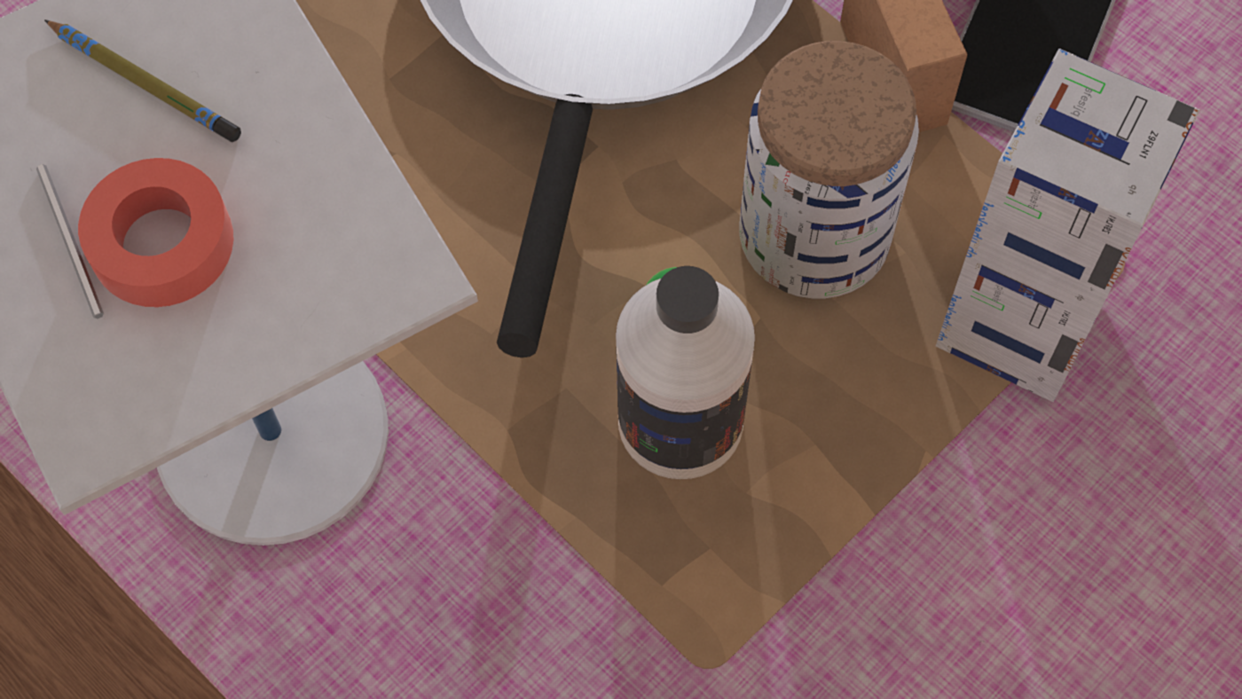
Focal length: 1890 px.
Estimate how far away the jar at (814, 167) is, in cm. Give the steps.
Real size ≈ 8.4 cm
Opposite edges: (746, 158), (907, 181)
Size in pixels = √((907 - 746)² + (181 - 158)²) = 163 px
Depth = focal length × real size / size in pixels = 1890 × 8.4 / 163 = 97.4 cm
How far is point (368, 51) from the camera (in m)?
1.146
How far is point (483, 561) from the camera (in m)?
1.012
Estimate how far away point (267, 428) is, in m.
1.017
